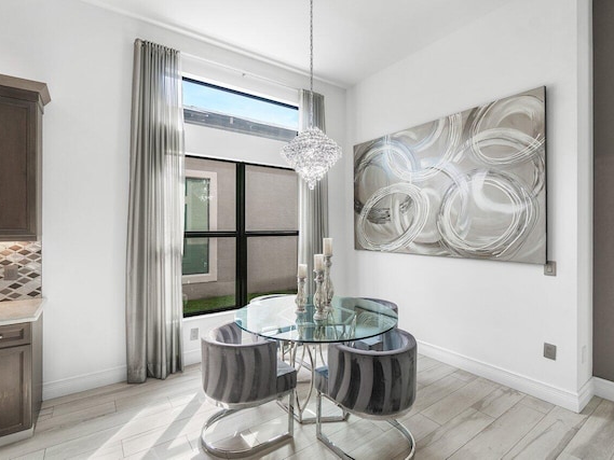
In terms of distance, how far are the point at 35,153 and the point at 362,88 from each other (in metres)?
3.64

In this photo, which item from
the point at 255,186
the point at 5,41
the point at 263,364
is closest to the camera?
the point at 263,364

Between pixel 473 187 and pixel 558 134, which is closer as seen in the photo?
pixel 558 134

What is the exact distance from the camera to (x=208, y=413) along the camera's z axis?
253 cm

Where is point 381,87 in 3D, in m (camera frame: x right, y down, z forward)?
(0.92, -1.77, 4.16)

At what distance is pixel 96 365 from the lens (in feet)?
9.60

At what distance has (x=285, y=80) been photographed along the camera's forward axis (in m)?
4.06

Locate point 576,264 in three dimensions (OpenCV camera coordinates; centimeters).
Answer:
(206, 26, 257)

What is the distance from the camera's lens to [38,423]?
7.74 feet

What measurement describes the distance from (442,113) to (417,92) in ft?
1.52

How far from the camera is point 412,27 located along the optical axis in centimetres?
328

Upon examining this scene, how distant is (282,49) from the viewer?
361 cm

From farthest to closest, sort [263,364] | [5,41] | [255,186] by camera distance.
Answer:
[255,186], [5,41], [263,364]

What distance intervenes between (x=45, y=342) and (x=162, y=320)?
2.90 feet

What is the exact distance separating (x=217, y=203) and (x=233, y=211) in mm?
218

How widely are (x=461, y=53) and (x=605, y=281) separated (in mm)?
2410

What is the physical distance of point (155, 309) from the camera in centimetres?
308

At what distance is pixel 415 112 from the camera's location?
3.74 metres

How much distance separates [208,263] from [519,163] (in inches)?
124

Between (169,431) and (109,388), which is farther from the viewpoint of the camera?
(109,388)

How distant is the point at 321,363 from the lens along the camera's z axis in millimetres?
3359

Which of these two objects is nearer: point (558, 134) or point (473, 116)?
point (558, 134)

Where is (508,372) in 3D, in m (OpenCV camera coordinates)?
(1.78, 1.26, 2.97)
